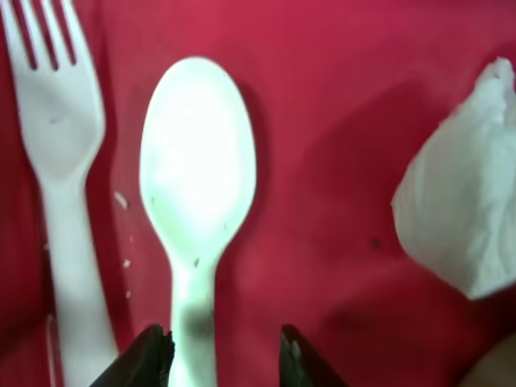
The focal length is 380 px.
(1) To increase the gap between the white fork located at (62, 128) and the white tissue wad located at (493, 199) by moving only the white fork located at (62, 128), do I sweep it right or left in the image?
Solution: left
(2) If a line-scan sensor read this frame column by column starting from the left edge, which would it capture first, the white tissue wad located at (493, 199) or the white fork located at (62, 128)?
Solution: the white fork
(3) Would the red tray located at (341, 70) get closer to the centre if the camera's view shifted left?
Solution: no
